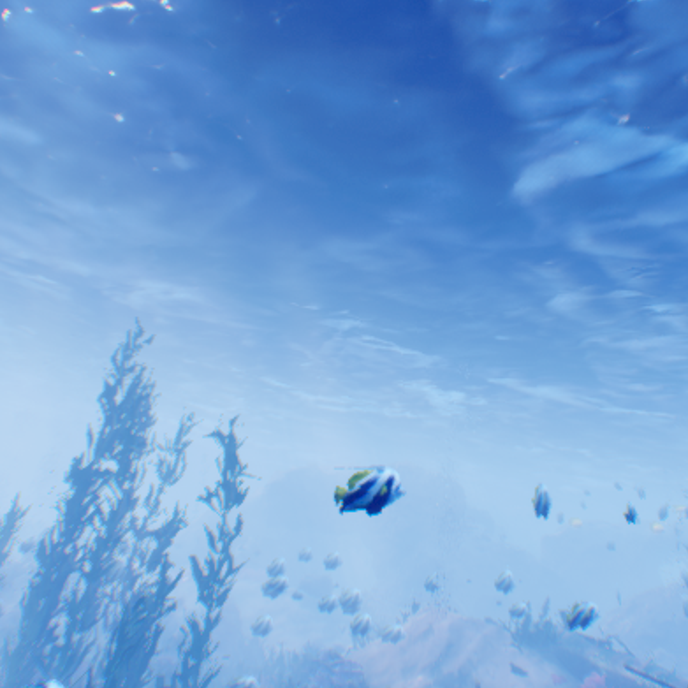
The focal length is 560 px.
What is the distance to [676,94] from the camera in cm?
819

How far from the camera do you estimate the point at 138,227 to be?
1737 centimetres

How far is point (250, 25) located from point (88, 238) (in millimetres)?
11980

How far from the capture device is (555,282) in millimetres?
15393

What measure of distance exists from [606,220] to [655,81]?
4.28m

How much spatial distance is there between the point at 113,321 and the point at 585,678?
77.5 ft

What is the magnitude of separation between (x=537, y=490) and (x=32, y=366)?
42.6 m

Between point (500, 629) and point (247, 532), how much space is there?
79.3ft

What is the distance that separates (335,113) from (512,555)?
3331 centimetres

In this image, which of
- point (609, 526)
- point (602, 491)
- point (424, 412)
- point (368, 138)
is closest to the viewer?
point (368, 138)

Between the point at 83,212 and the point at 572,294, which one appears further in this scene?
the point at 83,212

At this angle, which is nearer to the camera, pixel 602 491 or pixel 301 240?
pixel 301 240

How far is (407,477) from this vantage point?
126ft

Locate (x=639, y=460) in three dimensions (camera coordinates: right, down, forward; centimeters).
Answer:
(2174, 845, 3960)

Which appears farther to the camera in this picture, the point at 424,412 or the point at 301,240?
the point at 424,412

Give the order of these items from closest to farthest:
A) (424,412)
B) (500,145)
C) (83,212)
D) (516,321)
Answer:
(500,145), (83,212), (516,321), (424,412)

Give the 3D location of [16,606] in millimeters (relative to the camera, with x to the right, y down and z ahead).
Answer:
(-11456, 9224, 22941)

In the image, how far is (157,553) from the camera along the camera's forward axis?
13.0 meters

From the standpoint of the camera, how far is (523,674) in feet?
52.0

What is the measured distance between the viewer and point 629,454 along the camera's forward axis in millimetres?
38346

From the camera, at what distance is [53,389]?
53725 millimetres

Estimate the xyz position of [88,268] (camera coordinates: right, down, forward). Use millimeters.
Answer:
(-9029, -2856, 21595)

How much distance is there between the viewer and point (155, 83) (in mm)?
10850
